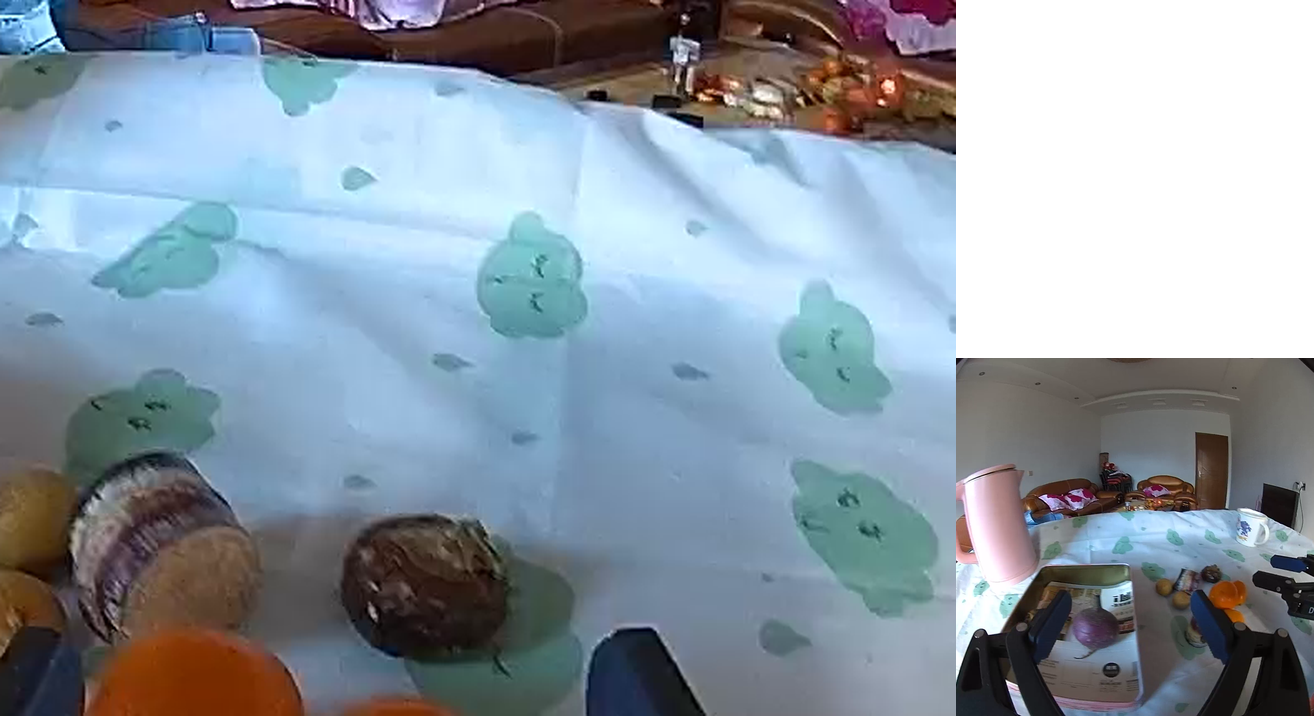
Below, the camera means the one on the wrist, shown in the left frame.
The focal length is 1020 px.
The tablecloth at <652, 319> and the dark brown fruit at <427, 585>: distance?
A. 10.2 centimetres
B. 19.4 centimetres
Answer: B.
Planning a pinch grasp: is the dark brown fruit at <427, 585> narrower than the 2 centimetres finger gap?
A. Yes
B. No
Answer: B.
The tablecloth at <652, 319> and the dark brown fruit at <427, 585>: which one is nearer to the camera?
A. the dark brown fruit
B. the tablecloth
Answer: A.
